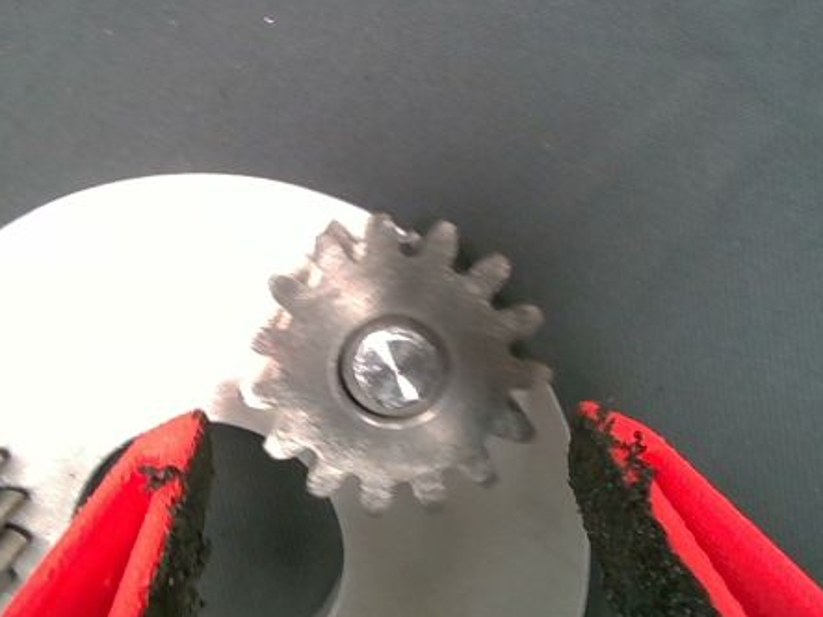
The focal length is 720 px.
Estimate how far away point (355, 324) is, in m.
0.092
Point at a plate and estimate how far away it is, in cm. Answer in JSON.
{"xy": [64, 305], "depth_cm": 12.5}
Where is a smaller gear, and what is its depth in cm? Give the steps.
Pixel: (398, 365)
Edges: (363, 500), (438, 224)
Size in the image = √((438 − 363)² + (500 − 224)²) = 286 px
True size ≈ 3.8 cm
Depth = focal length × true size / size in the image = 720 × 3.8 / 286 = 9.6 cm
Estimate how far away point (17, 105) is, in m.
0.129
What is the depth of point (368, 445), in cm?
9.3
